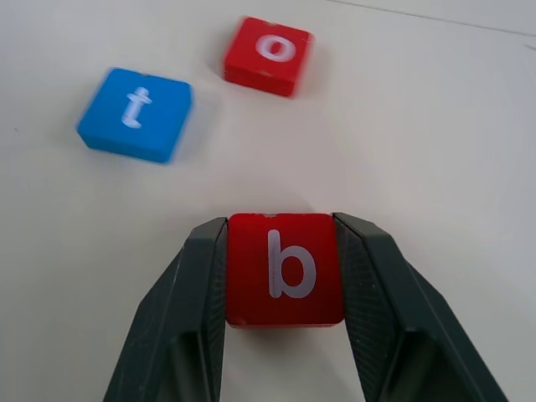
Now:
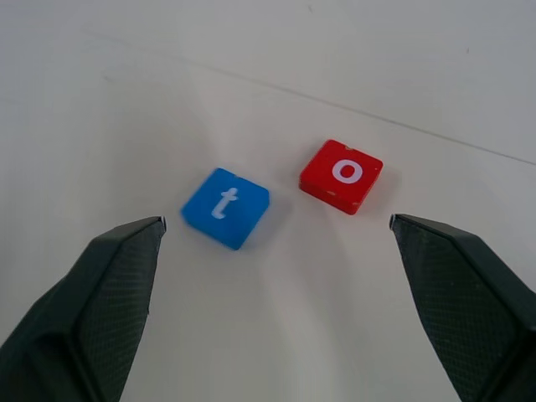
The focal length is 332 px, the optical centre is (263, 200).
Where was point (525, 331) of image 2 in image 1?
on the gripper
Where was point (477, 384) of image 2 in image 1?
on the gripper
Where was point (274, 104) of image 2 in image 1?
out of view
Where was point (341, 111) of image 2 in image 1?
out of view
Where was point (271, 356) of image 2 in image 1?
hidden
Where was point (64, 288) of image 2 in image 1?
on the gripper
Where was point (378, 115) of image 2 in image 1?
out of view
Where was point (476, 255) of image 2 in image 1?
on the gripper
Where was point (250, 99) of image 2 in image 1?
out of view
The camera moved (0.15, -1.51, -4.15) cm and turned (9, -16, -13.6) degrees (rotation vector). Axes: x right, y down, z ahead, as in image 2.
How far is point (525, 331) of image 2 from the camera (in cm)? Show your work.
Match in image 1: it moves with the camera, so can't triangulate
Depth by eye: about 5.5 cm
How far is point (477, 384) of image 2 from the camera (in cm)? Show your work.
Match in image 1: it moves with the camera, so can't triangulate
Depth by eye: about 6.5 cm
